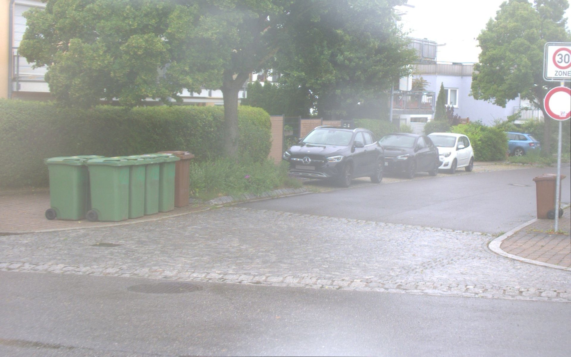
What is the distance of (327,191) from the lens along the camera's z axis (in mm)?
25430

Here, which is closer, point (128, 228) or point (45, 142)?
point (128, 228)

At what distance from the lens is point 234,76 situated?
2230cm

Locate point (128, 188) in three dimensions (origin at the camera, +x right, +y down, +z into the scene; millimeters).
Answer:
(-2604, 220, 17123)

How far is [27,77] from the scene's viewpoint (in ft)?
96.7

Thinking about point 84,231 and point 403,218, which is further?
point 403,218

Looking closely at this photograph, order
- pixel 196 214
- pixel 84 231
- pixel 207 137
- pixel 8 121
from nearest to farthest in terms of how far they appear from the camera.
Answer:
1. pixel 84 231
2. pixel 196 214
3. pixel 8 121
4. pixel 207 137

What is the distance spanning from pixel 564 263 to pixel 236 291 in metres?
5.56

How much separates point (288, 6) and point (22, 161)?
6.69m

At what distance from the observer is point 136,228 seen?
16.5 metres

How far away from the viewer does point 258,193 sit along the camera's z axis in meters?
21.8

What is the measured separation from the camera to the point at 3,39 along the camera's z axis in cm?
2891

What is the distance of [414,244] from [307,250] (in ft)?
7.31

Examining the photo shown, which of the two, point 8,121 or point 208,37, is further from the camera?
point 8,121

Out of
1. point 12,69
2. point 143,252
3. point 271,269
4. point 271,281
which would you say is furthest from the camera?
point 12,69

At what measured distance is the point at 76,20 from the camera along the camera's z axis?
20142mm

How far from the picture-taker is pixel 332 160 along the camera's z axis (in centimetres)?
2711

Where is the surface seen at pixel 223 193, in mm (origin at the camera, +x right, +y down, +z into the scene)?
(-1219, 372, 20768)

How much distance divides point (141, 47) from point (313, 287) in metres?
8.89

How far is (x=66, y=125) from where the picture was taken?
22.3 meters

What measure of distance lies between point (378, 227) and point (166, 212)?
3.88 metres

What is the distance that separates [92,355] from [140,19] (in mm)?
12456

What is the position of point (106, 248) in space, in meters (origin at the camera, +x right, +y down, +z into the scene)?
(-2.44, 1.01, 14.08)
